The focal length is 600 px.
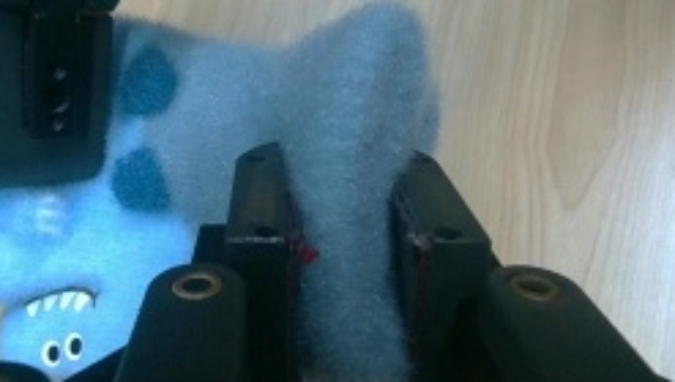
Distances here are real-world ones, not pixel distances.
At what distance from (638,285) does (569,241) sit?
0.03 meters

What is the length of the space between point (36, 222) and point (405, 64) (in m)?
0.08

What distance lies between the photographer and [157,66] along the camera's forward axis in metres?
0.10

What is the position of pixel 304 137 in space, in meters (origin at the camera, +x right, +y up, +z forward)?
(-0.005, 0.008, 0.091)

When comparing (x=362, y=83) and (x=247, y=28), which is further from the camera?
(x=247, y=28)

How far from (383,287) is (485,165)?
0.16 meters

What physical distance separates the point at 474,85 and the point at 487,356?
0.617ft

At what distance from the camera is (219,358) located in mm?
59

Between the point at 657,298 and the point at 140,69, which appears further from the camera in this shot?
the point at 657,298

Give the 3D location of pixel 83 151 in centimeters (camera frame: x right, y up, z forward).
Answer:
(-4.5, 0.7, 10.1)

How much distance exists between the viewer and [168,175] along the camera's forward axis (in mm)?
98

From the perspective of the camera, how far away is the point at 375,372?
0.264 ft

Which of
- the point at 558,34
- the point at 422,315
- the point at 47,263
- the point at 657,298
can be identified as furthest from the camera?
the point at 558,34

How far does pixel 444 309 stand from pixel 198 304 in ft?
0.10

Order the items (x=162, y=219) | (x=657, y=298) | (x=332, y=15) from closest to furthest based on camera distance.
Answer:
(x=162, y=219) → (x=657, y=298) → (x=332, y=15)

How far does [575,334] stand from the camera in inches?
2.62

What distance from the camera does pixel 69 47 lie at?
102mm

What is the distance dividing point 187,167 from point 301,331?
3.5cm

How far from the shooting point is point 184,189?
97 mm

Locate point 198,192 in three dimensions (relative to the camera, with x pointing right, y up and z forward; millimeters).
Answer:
(-23, 0, 97)

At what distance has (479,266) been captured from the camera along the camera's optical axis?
3.01 inches

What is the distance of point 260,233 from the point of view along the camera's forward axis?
7.6 cm

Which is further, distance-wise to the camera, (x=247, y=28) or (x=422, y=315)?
(x=247, y=28)
